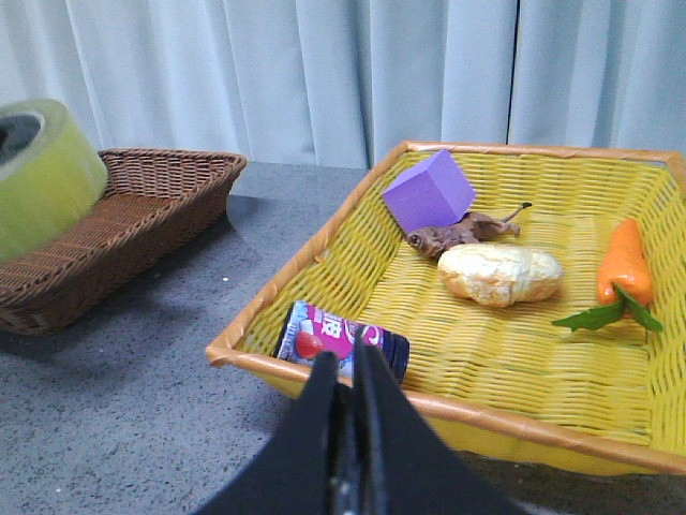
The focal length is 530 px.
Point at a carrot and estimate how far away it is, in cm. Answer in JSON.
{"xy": [625, 268], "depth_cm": 40.3}
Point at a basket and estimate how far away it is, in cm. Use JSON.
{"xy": [512, 386], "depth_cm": 35.3}
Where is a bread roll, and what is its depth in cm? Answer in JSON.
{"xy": [496, 274], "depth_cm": 40.0}
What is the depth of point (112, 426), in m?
0.357
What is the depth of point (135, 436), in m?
0.348
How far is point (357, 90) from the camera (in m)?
0.735
